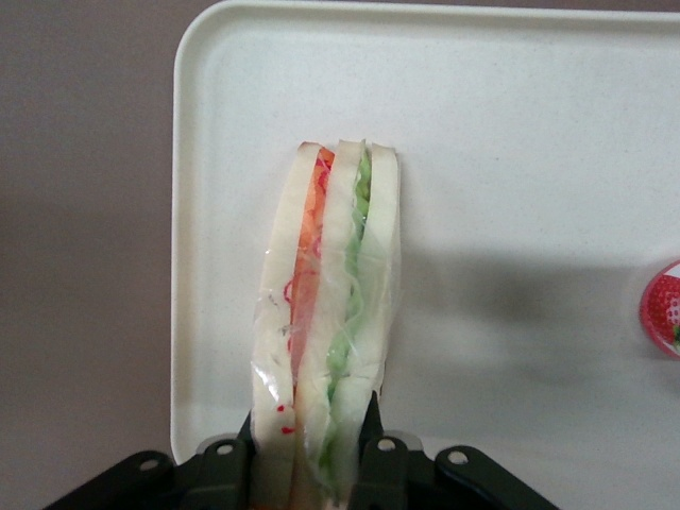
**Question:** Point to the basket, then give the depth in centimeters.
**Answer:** I can't see the basket here.

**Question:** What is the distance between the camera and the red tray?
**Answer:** I can't answer that: there isn't a red tray in the photo.

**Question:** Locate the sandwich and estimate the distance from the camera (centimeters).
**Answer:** (325,319), 13.6 cm

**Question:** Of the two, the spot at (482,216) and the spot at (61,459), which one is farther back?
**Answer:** The spot at (61,459).

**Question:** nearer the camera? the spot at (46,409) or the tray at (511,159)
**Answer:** The tray at (511,159).

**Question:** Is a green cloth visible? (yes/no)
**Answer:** No.

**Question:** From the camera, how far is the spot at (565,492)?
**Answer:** 21.3 cm.

